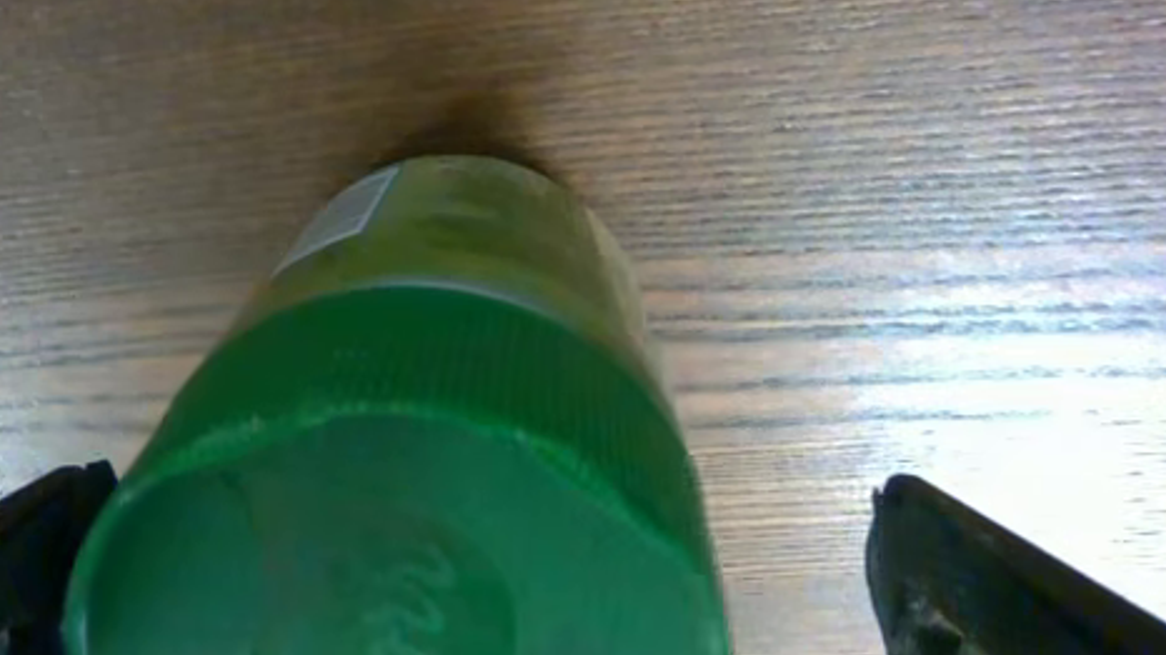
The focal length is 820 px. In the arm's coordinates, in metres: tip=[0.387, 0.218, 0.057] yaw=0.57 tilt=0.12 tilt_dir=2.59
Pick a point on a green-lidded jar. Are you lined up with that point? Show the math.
Green-lidded jar: pixel (431, 428)
Where the gripper would land: (474, 519)
Offset right in the picture ≈ -0.003 m
Offset up in the picture ≈ 0.023 m
Picture right, in the arm's axes = (cos(yaw), sin(yaw)) = (cos(0.57), sin(0.57)) = (0.842, 0.540)
Picture up, in the arm's axes = (-sin(yaw), cos(yaw)) = (-0.540, 0.842)
Move = offset right * picture right + offset up * picture up = -0.003 * (0.842, 0.540) + 0.023 * (-0.540, 0.842) = (-0.015, 0.018) m
New position = tip + move = (0.387, 0.218) + (-0.015, 0.018) = (0.372, 0.236) m
Length of the move = sqrt((-0.015)^2 + 0.018^2) = 0.023 m
Lined up (within 0.02 m)? 0.023 >= 0.02, so no
